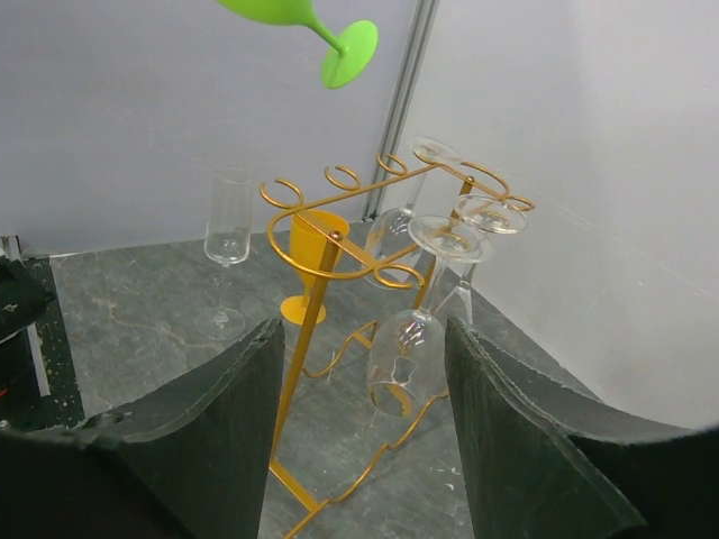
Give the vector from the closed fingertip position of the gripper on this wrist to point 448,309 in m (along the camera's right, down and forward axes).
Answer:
(0.086, 0.021, 0.323)

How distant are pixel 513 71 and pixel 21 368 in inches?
33.78

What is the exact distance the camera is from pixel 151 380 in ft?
2.025

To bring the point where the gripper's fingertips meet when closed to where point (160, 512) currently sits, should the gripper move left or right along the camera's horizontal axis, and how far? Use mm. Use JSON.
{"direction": "left", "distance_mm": 27}

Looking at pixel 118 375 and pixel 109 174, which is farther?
pixel 109 174

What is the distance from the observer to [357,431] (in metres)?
0.621

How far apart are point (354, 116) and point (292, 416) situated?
663 mm

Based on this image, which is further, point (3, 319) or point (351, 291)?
point (351, 291)

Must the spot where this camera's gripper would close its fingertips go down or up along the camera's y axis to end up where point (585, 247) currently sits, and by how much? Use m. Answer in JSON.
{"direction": "up", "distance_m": 0.054}

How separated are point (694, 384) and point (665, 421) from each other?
0.257 feet

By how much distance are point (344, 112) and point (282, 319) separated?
19.00 inches

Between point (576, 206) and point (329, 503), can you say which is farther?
point (576, 206)

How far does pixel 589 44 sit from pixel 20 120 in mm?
858

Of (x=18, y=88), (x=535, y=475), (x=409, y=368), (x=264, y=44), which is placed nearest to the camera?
(x=535, y=475)

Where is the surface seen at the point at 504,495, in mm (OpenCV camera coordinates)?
(26, 41, 86)

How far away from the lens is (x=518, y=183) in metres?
0.875

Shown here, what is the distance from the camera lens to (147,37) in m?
0.739

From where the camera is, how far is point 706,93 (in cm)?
62.6

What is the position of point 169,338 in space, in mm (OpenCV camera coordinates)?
(-266, 97, 682)

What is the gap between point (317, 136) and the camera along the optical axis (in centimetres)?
101.1

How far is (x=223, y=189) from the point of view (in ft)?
2.013

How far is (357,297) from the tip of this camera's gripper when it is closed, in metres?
0.720

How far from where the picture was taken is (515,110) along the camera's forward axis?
2.817 ft

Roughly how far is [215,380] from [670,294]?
0.771m

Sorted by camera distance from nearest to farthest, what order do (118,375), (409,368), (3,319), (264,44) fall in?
(409,368) < (3,319) < (118,375) < (264,44)

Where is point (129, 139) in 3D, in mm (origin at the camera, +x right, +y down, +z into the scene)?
(-380, -215, 808)

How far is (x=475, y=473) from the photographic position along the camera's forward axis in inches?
4.25
